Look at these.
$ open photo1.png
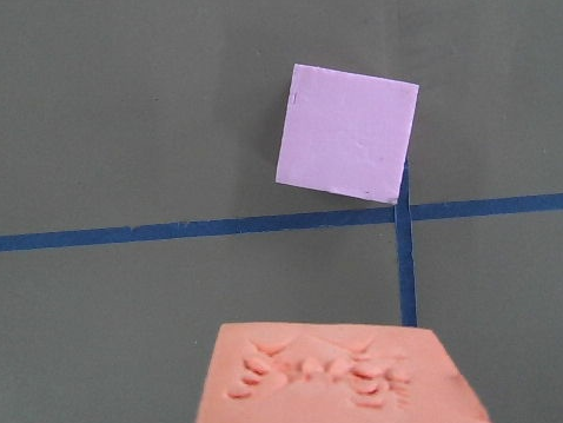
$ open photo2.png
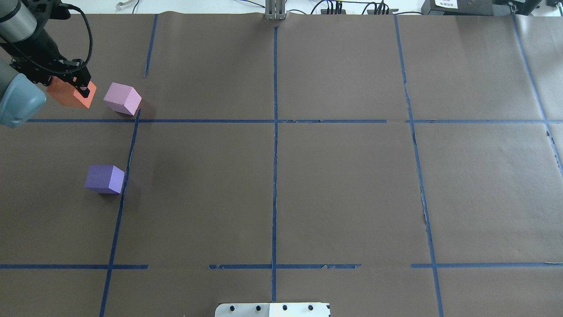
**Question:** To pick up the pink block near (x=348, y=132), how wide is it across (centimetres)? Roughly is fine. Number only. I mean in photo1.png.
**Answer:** 6

